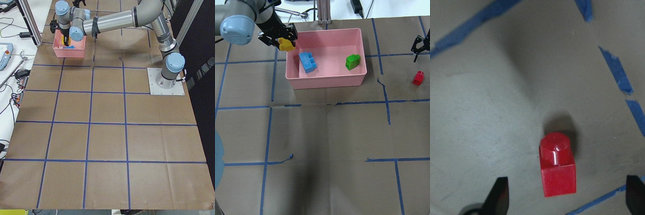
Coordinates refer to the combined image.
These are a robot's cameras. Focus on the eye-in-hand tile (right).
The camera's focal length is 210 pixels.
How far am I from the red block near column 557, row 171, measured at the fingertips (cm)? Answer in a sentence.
The gap between the jaw tips and the red block near column 557, row 171 is about 2.5 centimeters.
